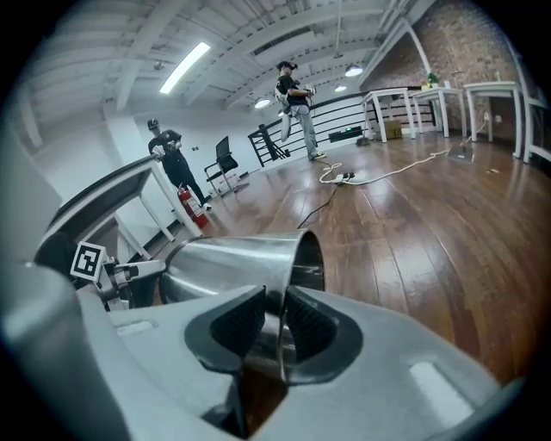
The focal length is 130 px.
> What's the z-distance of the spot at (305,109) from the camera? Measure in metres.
Roughly 1.431 metres.
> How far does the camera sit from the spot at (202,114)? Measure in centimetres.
I'd estimate 286.8 centimetres.
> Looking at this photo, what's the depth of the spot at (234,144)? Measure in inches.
The spot at (234,144) sits about 160.0 inches away.
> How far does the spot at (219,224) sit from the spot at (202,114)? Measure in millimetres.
That's roughly 3990 millimetres.
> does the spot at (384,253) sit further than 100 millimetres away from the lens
Yep
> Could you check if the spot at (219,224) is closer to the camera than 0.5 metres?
Nope
